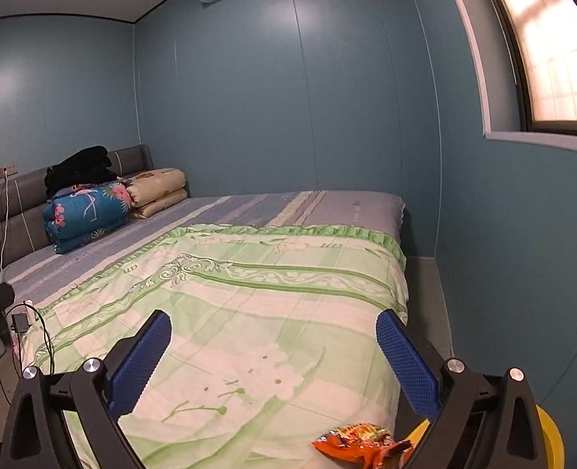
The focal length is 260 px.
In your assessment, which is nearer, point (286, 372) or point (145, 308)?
point (286, 372)

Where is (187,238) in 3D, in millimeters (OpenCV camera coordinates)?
(-422, 17, 1009)

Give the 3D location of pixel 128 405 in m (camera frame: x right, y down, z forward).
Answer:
(-0.055, 0.060, 0.060)

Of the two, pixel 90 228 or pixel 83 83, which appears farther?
pixel 83 83

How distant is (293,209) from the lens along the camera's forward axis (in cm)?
139.3

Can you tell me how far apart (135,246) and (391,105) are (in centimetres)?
170.8

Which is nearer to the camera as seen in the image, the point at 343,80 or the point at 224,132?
the point at 343,80

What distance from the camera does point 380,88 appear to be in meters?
1.366

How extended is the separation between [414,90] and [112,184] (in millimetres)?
2104

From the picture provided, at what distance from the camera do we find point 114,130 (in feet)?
6.401

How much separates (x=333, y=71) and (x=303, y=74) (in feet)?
0.701

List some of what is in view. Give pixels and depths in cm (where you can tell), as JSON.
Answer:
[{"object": "orange snack wrapper", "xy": [361, 446], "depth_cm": 20.3}, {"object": "yellow bin", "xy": [553, 446]}, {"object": "bed", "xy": [234, 301], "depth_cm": 57.2}]

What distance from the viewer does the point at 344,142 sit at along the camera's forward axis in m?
1.595

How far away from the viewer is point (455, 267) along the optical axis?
1066 millimetres

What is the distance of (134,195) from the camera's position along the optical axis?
1597 mm

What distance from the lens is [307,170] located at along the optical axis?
1768 mm

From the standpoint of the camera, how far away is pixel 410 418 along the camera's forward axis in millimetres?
620

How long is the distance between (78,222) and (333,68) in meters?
1.912
